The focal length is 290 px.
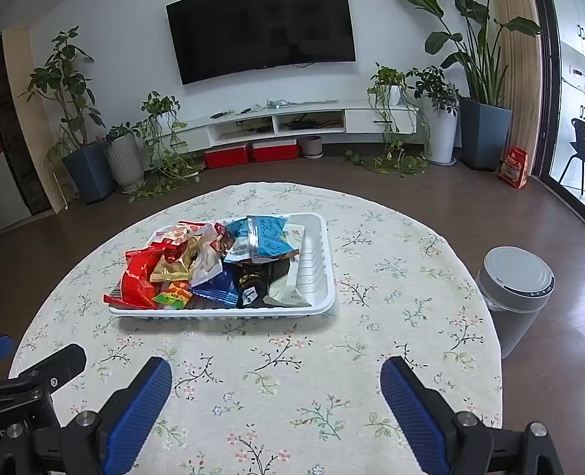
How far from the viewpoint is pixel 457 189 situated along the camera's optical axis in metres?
1.638

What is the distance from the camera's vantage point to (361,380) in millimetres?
233

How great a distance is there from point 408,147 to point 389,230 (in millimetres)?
1948

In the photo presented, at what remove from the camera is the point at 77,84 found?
167.5cm

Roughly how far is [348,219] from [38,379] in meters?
0.450

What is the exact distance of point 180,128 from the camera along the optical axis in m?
1.953

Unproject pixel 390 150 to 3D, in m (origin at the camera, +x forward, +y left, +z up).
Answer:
(1.895, -0.688, 0.629)

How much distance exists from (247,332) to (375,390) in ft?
0.485

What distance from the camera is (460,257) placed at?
1.114m

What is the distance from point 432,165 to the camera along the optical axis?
197.0 cm

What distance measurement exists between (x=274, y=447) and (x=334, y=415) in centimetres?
5.8

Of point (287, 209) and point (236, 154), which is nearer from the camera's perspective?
point (287, 209)

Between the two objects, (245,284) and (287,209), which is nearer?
(245,284)

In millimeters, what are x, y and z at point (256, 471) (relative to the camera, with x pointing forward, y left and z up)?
(168, 26, -182)

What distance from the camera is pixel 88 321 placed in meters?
0.326

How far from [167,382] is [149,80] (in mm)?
2562

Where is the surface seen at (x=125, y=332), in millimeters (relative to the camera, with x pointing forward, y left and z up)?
(304, 211, -115)

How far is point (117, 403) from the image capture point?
0.066 m

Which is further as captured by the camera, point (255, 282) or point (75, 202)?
point (75, 202)

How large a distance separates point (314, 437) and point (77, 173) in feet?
9.039

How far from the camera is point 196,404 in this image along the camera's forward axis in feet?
0.734

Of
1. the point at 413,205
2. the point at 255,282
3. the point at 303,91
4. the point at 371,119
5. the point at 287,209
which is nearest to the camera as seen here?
the point at 255,282

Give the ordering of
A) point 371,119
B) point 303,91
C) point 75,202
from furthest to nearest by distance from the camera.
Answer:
1. point 75,202
2. point 303,91
3. point 371,119
